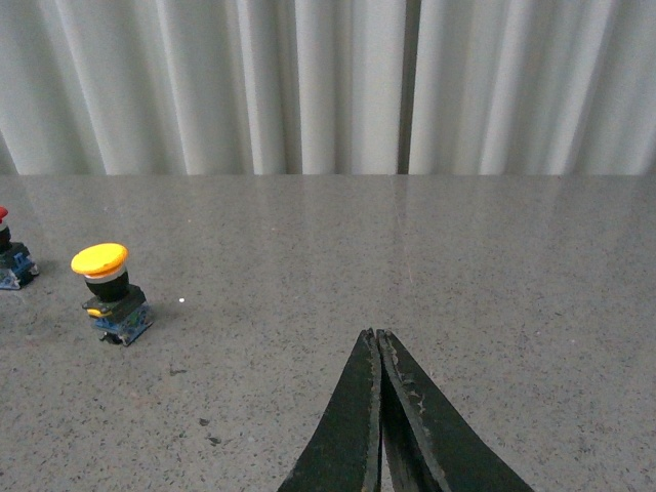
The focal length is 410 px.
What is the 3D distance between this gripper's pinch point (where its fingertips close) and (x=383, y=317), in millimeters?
264

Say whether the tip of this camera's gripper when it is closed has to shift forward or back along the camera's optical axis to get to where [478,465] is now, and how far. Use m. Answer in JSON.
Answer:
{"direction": "back", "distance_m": 0.041}

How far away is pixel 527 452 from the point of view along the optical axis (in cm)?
24.6

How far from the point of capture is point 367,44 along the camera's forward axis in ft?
1.970

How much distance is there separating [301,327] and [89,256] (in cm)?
17.3

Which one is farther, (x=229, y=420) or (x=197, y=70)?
(x=197, y=70)

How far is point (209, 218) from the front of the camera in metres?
0.533

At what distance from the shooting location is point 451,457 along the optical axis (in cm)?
6.0

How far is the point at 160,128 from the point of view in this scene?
70.0cm

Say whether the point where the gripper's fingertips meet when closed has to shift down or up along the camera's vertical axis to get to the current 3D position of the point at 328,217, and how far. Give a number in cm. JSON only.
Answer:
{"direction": "up", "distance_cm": 6.5}

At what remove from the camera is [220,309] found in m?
0.367

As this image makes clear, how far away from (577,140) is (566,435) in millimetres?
544

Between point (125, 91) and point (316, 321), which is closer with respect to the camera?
point (316, 321)

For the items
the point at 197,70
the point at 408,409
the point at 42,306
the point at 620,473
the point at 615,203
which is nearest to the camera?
the point at 408,409

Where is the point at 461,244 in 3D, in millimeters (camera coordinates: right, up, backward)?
(154, 8, -470)

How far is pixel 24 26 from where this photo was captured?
602mm

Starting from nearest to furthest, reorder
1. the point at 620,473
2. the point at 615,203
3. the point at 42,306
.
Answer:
1. the point at 620,473
2. the point at 42,306
3. the point at 615,203

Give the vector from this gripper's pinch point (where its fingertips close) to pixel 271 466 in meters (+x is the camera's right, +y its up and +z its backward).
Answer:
(-0.042, -0.106, -0.140)

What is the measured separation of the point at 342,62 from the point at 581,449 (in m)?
0.576

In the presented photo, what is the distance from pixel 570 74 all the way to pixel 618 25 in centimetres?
8.3

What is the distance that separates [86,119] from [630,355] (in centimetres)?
79.3

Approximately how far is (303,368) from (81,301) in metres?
0.227

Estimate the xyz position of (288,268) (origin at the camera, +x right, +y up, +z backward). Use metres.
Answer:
(-0.042, -0.018, -0.427)

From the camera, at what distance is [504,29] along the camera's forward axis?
57.2cm

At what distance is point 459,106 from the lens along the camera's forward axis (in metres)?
0.647

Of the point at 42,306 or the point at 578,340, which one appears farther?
the point at 42,306

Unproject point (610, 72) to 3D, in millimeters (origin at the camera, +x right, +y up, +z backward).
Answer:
(425, 270, -609)
